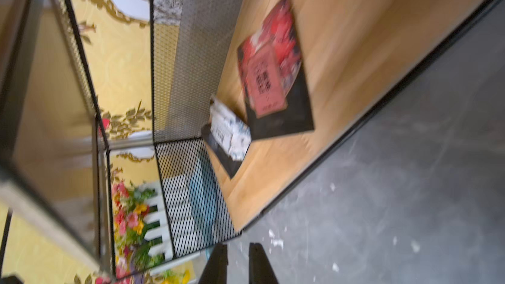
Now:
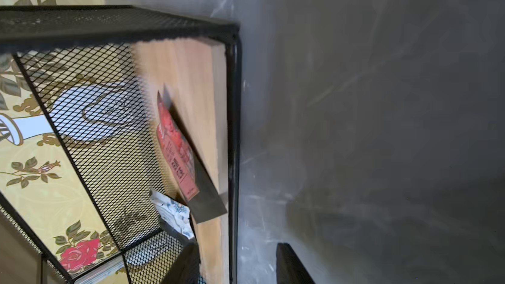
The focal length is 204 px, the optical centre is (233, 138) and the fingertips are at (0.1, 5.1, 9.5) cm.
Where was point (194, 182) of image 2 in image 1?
[284, 96]
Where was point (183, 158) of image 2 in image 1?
[281, 71]
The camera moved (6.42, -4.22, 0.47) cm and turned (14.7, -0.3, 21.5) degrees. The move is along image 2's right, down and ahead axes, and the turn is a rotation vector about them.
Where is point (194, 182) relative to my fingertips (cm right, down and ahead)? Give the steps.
In image 1: (284, 96)
Lens distortion: small
With the camera's turn undone = (284, 96) rotated by (-14.7, 0.3, -21.5) degrees = (275, 132)
Shift in x = 275 - 194 = 81 px
Pixels from centre = 275 - 233 = 42 px
Depth = (focal length * move right - pixels from centre * move ahead) / shift = (204 * 6.42 - 42 * 0.47) / 81 = (1309.68 - 19.74) / 81 = 1289.94 / 81 = 15.9 cm
Right of the camera ~ -3.0 cm
Down from the camera ~ 3.2 cm
Offset = (right, down, depth) - fingertips = (-3.0, 3.2, 15.9) - (0.1, 5.1, 9.5) = (-3.1, -1.9, 6.4) cm
Between the fingers? no
